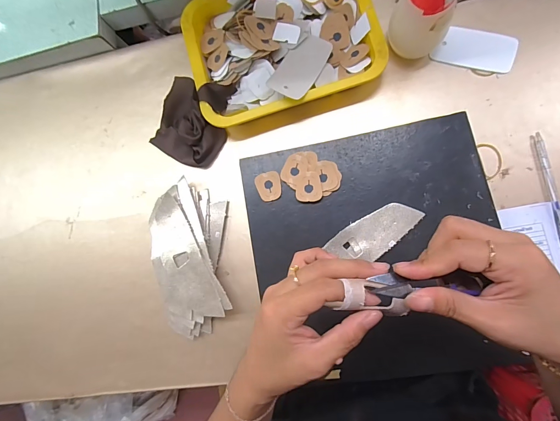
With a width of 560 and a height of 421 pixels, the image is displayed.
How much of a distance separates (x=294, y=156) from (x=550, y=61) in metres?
0.355

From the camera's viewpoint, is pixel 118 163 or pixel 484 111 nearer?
pixel 484 111

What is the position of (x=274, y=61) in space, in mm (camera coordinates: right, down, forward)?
(-7, -205, 427)

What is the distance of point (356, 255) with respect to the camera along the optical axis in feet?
1.272

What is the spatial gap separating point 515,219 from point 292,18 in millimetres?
396

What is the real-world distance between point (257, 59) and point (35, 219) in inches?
16.95

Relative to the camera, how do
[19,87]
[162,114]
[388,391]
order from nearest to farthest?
[388,391], [162,114], [19,87]

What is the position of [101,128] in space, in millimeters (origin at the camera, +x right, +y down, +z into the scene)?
(-282, -130, 488)

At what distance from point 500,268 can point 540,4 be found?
1.406 feet

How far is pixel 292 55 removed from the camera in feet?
1.373

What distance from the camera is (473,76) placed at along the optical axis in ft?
1.352

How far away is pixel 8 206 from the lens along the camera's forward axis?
0.504 m

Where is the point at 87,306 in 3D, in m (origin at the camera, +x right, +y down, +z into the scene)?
(-0.293, 0.145, 0.470)

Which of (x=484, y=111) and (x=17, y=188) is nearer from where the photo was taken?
(x=484, y=111)

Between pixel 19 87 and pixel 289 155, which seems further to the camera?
pixel 19 87

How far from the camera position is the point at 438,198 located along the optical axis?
0.383 meters

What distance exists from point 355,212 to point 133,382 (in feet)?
1.304

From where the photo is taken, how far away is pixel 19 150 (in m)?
0.505

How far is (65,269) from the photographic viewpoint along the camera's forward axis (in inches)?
18.80

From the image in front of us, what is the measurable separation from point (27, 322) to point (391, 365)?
541mm

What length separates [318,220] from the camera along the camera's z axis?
1.321ft

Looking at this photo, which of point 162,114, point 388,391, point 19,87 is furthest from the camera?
point 19,87

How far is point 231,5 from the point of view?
17.68 inches
